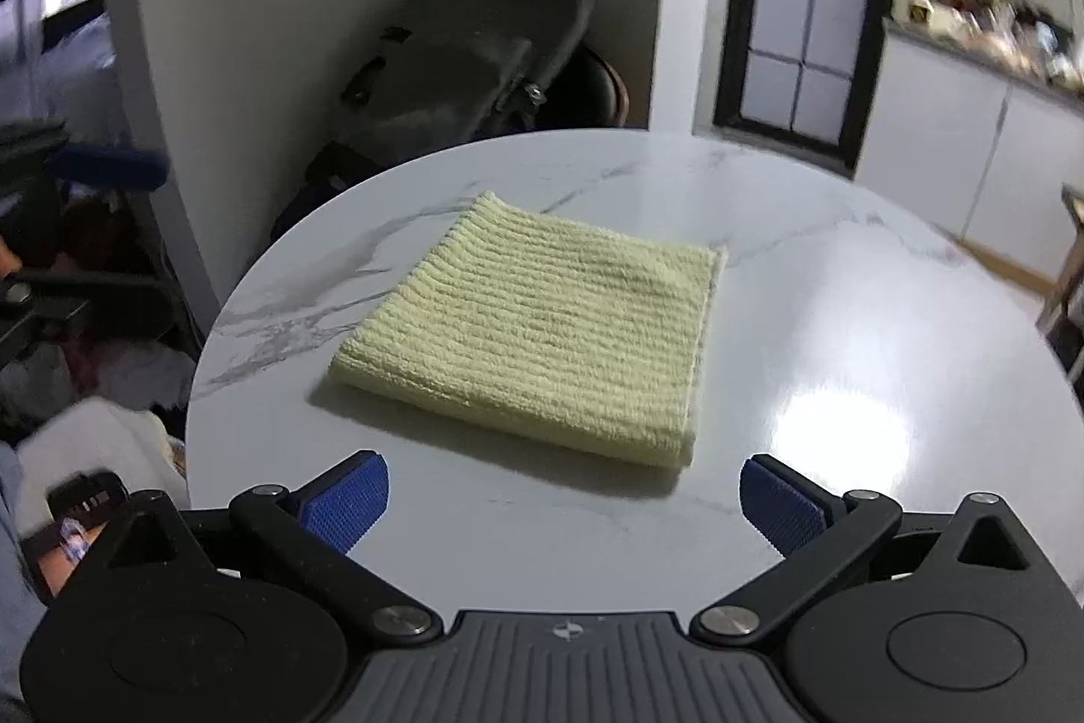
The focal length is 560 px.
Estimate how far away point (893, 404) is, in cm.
26.1
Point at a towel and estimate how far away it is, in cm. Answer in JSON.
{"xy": [543, 327], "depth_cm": 27.9}
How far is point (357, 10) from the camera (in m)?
0.834
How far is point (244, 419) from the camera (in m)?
0.238
